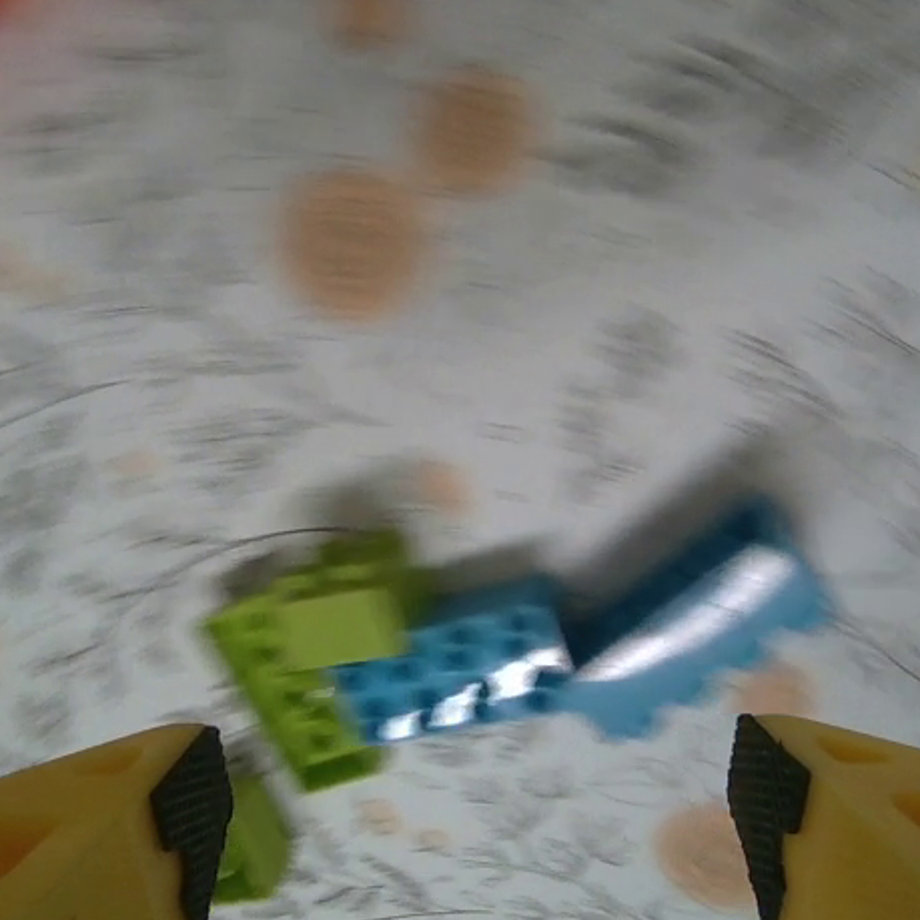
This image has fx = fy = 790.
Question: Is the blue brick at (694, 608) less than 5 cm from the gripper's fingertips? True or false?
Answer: false

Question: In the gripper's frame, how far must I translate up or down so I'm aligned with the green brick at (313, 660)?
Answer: It's 6.0 cm down.

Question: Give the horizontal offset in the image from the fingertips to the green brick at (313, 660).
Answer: Should be 4.0 cm to the left.

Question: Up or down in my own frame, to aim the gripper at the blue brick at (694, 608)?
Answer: Shift down.

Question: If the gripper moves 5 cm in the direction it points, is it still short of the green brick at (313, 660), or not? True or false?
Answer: true

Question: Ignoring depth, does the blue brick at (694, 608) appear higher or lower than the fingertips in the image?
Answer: The blue brick at (694, 608) is higher in the image.

